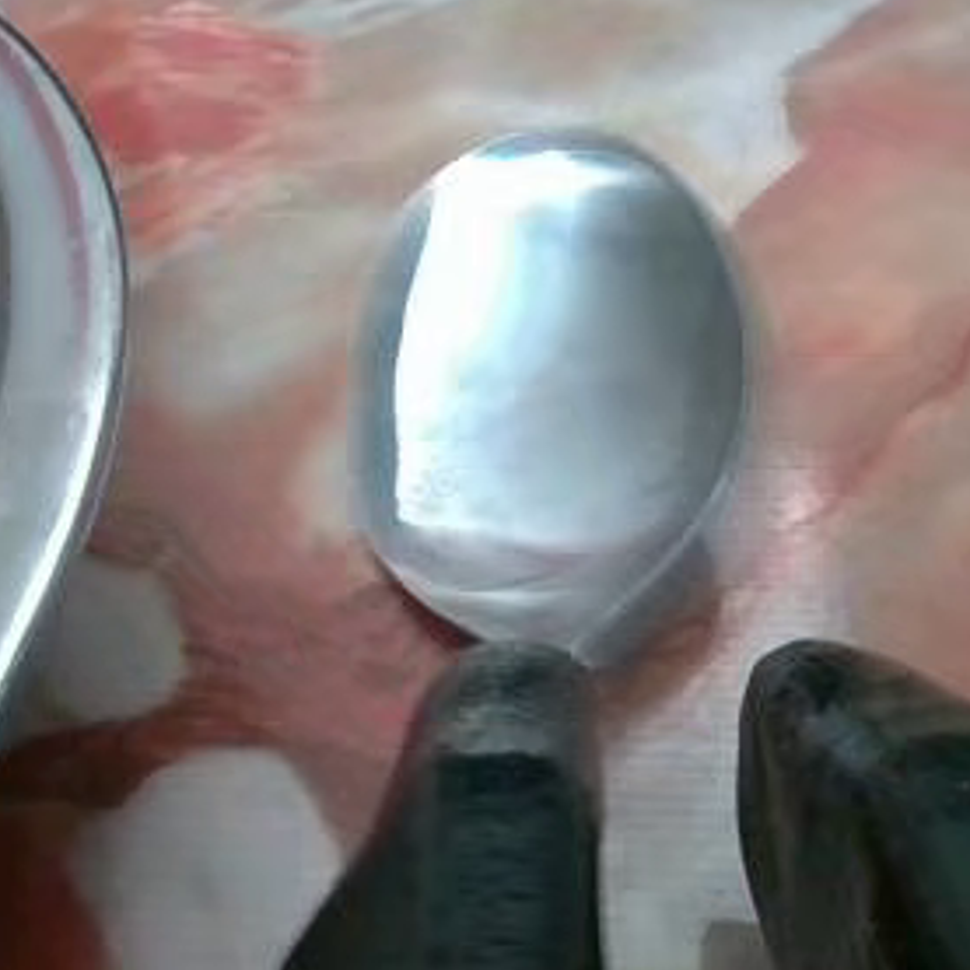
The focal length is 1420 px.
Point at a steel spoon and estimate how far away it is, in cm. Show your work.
Location: (548, 390)
Endpoints: (357, 353), (742, 425)
Size in the image = √((742 − 357)² + (425 − 353)²) = 392 px
Real size ≈ 4.3 cm
Depth = focal length × real size ÷ size in the image = 1420 × 4.3 ÷ 392 = 15.6 cm
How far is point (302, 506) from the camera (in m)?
0.14
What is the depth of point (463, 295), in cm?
15.8
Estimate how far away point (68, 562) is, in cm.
8.8
